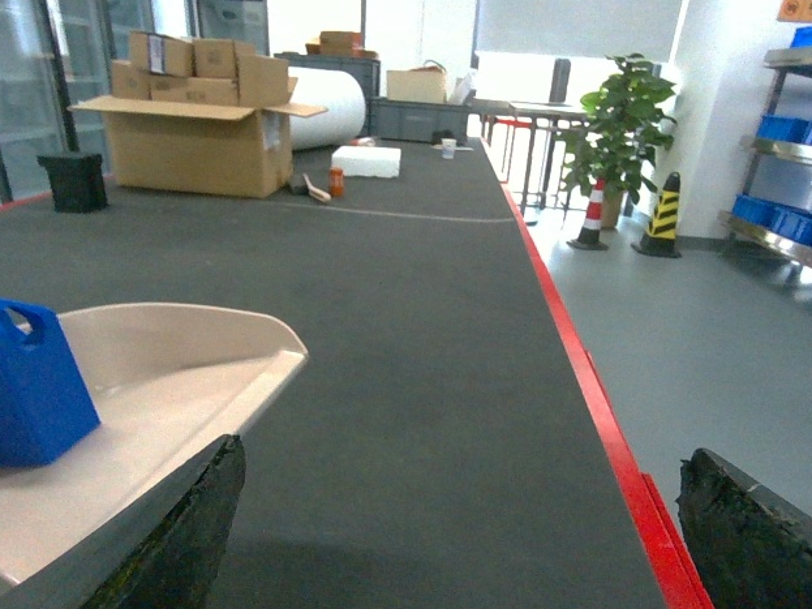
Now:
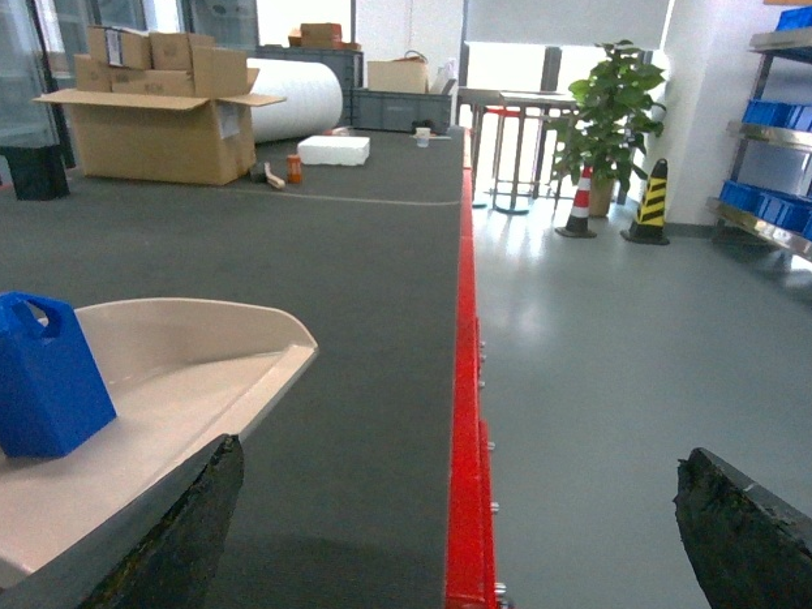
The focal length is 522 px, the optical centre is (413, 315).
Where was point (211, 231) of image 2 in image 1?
[269, 248]
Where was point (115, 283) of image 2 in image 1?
hidden
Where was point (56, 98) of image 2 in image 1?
[95, 106]
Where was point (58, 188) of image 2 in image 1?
[98, 200]
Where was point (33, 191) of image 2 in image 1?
[74, 202]
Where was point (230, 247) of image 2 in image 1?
[295, 266]
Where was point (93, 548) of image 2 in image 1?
on the gripper
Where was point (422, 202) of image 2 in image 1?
[474, 218]
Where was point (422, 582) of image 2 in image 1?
out of view
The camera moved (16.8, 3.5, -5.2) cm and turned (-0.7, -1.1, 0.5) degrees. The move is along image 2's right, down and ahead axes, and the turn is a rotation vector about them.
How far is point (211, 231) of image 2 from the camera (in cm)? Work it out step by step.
In image 1: (269, 248)
Lens distortion: small
With the camera's turn undone = (269, 248) rotated by (0.7, 1.1, -0.5) degrees = (279, 243)
Shift in x = 279 - 211 = 68 px
Pixels from centre = 279 - 413 = -134 px
Depth = (focal length × move right - pixels from centre × move ahead) / shift = (522 × 16.8 - (-134) × (-5.2)) / 68 = (8769.6 - 696.8) / 68 = 8072.8 / 68 = 118.7 cm
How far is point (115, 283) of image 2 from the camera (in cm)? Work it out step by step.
In image 1: hidden, so can't triangulate
Depth ≈ 89.6 cm
